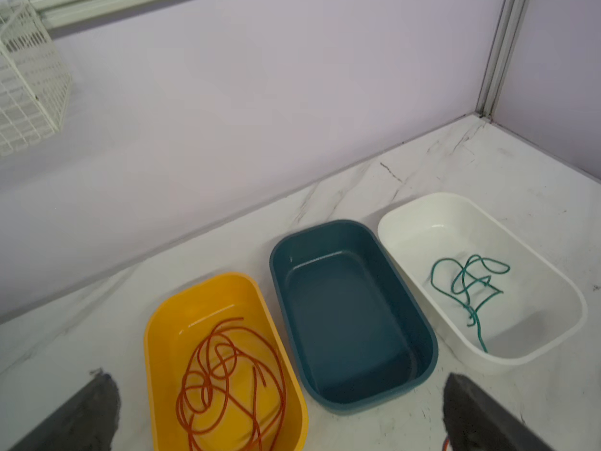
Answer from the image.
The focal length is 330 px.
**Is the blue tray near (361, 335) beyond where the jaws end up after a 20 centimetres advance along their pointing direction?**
Yes.

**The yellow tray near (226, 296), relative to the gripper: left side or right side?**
Left.

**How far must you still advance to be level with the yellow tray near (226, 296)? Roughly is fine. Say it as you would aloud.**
Thirty-three centimetres.

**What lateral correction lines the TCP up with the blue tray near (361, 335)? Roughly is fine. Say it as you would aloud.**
Eleven centimetres right.

